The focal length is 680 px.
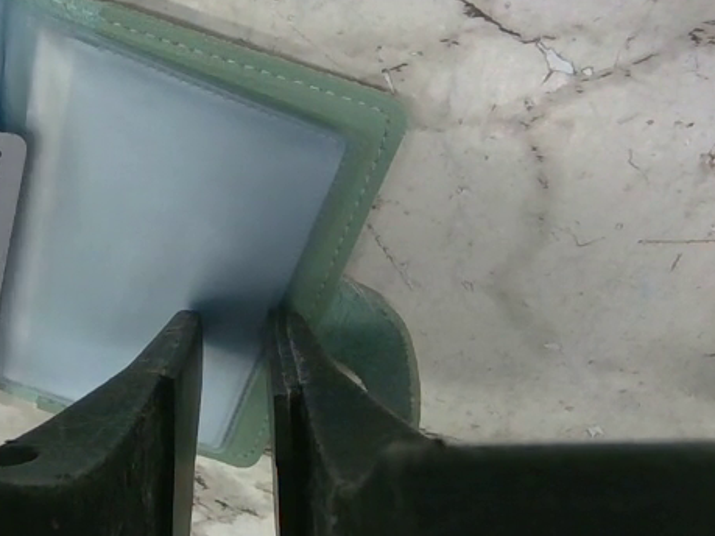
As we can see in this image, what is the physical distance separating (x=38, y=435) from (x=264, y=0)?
0.265 feet

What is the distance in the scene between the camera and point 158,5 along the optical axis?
116 millimetres

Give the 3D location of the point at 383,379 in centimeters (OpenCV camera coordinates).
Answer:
(0.6, 2.6, 16.1)

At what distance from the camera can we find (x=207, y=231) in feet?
0.443

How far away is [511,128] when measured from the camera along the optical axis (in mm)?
129

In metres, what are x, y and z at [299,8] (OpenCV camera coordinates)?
(-0.010, -0.046, 0.117)

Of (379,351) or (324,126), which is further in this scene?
(379,351)

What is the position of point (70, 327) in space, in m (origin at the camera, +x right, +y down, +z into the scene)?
(-0.066, 0.014, 0.149)

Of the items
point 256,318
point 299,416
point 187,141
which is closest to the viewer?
point 299,416

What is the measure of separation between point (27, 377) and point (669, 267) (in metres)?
0.146

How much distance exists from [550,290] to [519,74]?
0.157 ft

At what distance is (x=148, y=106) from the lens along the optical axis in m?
0.121

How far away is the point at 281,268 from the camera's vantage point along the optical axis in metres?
0.140

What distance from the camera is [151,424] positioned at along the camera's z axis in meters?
0.084

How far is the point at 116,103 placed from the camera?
4.74 inches

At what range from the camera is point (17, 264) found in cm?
13.8

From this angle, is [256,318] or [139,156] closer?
[139,156]

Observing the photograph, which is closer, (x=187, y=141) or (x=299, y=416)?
(x=299, y=416)

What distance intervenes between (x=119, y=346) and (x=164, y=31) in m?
0.073

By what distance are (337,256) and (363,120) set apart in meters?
0.029

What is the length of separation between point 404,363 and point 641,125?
0.070m

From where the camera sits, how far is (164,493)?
0.084 meters

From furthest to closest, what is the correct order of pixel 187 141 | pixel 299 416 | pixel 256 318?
pixel 256 318 → pixel 187 141 → pixel 299 416
